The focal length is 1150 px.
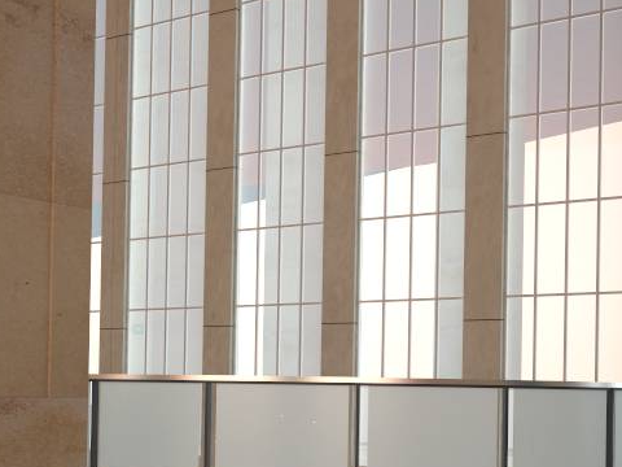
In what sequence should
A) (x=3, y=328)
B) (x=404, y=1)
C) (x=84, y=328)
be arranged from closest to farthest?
(x=3, y=328), (x=84, y=328), (x=404, y=1)

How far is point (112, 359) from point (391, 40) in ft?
32.8

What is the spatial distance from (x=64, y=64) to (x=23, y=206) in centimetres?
166

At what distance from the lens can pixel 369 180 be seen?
77.5 feet

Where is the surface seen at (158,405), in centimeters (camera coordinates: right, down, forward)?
(-240, 269, 1786)

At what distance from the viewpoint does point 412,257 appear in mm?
22812

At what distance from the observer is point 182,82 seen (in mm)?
27074

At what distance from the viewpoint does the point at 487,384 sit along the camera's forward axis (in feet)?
54.5

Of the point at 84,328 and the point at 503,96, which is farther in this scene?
the point at 503,96

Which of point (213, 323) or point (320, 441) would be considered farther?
point (213, 323)

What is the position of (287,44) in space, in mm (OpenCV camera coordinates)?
(-514, -4010, 25352)

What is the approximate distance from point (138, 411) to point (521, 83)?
9.51 m

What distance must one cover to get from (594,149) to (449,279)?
3.65m

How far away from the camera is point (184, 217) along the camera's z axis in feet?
87.1

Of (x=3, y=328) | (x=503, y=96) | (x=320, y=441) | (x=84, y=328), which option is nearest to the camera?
(x=3, y=328)

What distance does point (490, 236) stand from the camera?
21692 millimetres

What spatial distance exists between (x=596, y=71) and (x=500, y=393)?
6.04 m

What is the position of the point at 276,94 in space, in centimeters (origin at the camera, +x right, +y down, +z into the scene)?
(-74, -298, 2536)

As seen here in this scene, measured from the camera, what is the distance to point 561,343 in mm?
20710

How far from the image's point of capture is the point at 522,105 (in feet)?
71.5

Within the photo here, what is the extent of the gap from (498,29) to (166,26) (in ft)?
28.9

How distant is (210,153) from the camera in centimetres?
2609
